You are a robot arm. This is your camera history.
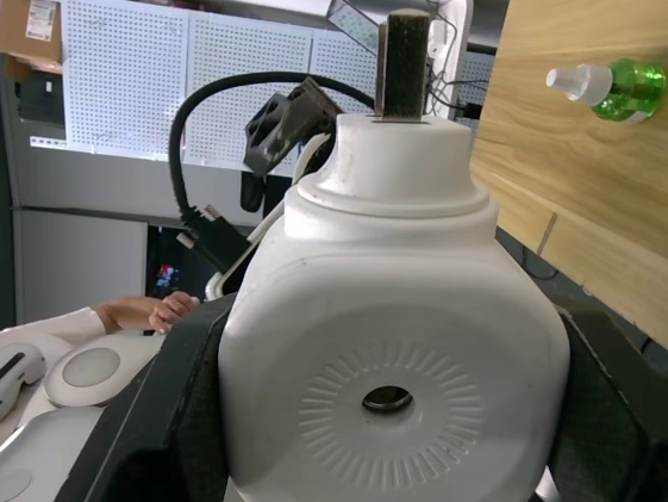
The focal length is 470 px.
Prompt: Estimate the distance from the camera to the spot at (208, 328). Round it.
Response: 3in.

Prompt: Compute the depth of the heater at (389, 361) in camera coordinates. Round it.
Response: 3in.

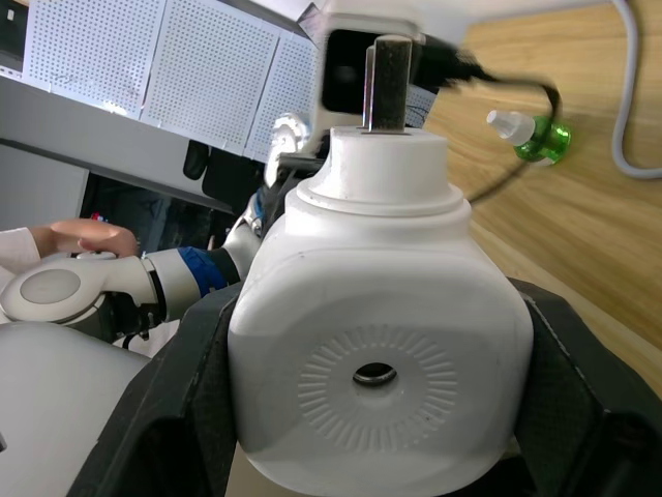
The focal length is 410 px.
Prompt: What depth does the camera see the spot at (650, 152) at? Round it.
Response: 12in.

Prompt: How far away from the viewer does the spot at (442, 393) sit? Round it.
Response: 3in.

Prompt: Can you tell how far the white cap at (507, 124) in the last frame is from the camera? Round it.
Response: 15in.

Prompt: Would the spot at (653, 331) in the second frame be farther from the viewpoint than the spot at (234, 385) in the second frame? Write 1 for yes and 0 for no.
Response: 1

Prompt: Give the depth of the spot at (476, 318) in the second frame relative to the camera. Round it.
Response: 3in.

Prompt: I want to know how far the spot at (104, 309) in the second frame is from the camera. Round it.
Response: 12in.

